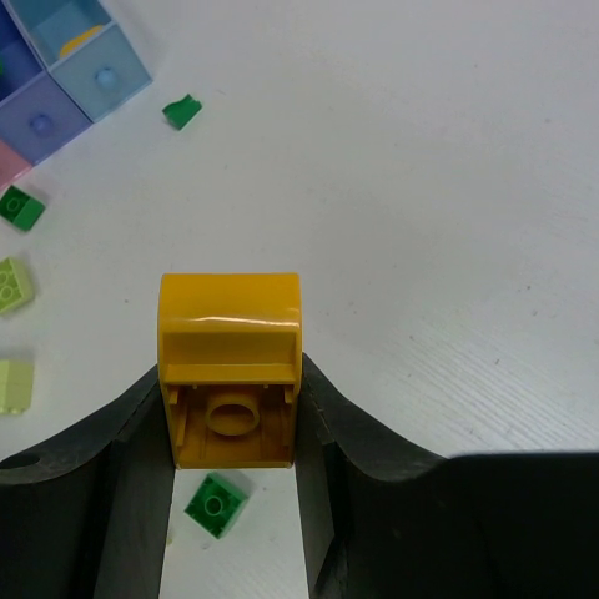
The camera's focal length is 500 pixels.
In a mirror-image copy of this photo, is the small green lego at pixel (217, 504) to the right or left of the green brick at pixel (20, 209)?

left

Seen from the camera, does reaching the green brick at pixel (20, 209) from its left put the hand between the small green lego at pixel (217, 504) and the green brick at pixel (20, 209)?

no

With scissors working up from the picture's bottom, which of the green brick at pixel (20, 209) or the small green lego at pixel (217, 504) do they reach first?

the small green lego

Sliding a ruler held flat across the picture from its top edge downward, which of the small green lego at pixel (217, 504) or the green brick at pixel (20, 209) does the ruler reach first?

the green brick

